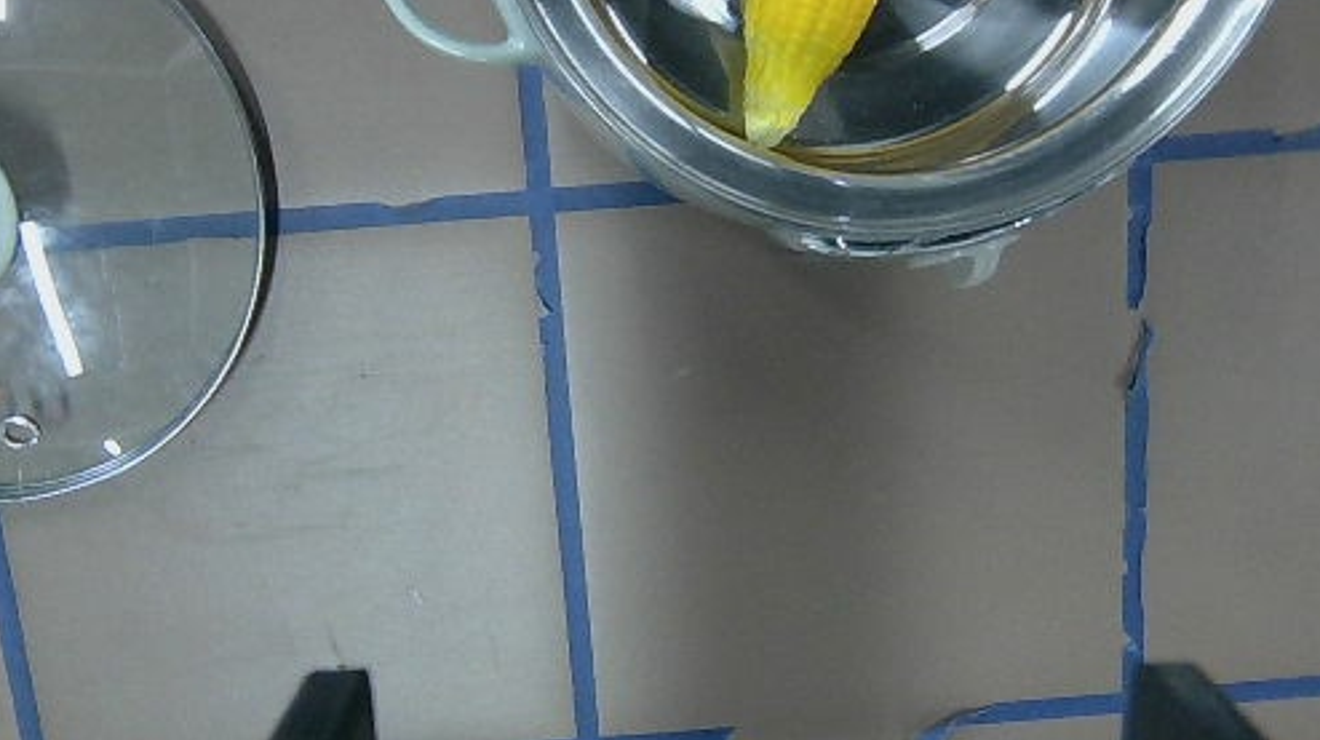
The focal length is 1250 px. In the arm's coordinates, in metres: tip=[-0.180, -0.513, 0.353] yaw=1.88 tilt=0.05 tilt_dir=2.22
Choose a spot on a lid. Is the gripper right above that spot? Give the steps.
Lid: pixel (28, 180)
Spot straight below the gripper: (667, 329)
Gap right in the image ≈ -0.245 m
Gap up in the image ≈ 0.065 m
Image right, in the arm's axes = (cos(yaw), sin(yaw)) = (cos(1.88), sin(1.88)) = (-0.304, 0.953)
Image up, in the arm's axes = (-sin(yaw), cos(yaw)) = (-0.953, -0.304)
Move = gap right × image right + gap up × image up = -0.245 × (-0.304, 0.953) + 0.065 × (-0.953, -0.304) = (0.013, -0.253) m
Target = tip + move = (-0.180, -0.513) + (0.013, -0.253) = (-0.167, -0.766) m
Length of the move = √(0.013² + (-0.253)²) = 0.253 m
Lined up (within 0.02 m)? 0.253 ≥ 0.02, so no
